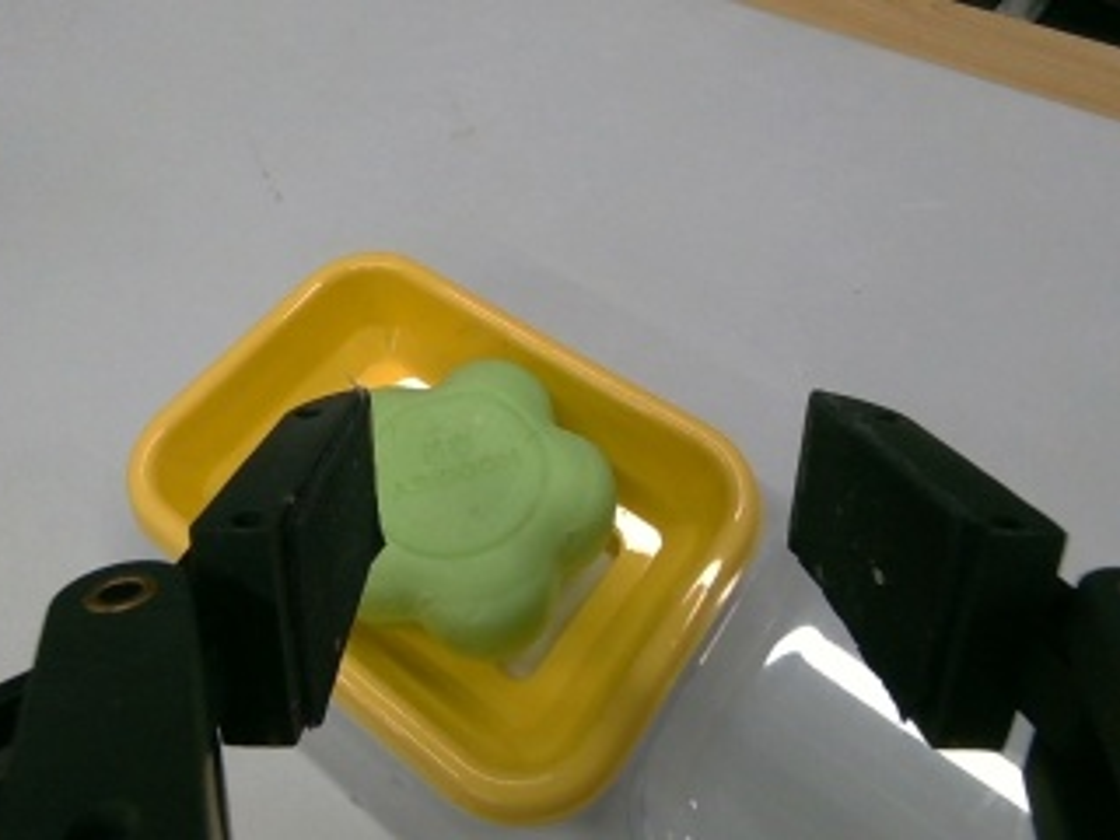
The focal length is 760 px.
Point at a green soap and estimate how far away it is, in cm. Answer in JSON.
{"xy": [491, 481], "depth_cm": 15.5}
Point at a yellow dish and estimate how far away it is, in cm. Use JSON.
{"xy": [519, 743], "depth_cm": 15.7}
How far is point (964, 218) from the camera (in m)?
0.245
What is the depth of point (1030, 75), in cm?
28.7
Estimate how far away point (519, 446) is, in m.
0.159
